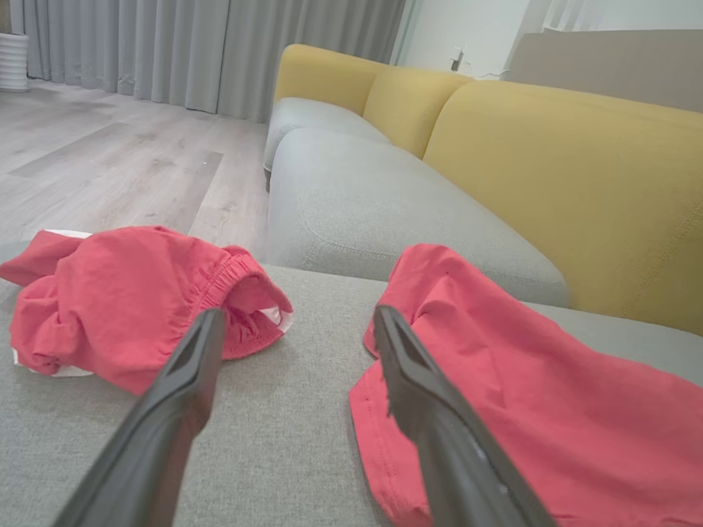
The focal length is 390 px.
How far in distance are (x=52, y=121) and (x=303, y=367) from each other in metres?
2.538

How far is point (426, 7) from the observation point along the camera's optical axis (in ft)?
9.500

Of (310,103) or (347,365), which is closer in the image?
(347,365)

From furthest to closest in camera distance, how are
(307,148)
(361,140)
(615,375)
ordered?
(361,140) > (307,148) > (615,375)

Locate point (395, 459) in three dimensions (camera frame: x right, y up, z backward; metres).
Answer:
(0.026, -0.117, -0.230)

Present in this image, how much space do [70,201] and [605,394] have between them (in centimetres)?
153.0

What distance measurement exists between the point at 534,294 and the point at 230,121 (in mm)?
3078

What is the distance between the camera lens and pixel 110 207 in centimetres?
128.0

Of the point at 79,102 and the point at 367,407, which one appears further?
the point at 79,102

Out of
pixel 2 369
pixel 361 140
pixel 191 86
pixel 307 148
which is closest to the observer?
pixel 2 369

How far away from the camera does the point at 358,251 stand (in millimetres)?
683

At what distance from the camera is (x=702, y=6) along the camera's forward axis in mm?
1258

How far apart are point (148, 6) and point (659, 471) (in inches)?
154.34

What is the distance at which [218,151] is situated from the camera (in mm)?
2267

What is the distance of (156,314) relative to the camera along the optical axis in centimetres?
23.1

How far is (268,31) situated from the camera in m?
3.278

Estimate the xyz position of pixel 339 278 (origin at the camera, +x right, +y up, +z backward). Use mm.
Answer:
(-15, -19, -478)

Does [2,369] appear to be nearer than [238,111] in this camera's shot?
Yes

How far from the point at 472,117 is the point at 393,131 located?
2.314 ft

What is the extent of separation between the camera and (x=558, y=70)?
5.057ft

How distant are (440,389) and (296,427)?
0.650 ft

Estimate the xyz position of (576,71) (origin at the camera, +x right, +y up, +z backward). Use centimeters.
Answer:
(76.3, 65.9, -145.1)

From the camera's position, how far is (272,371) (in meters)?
0.289
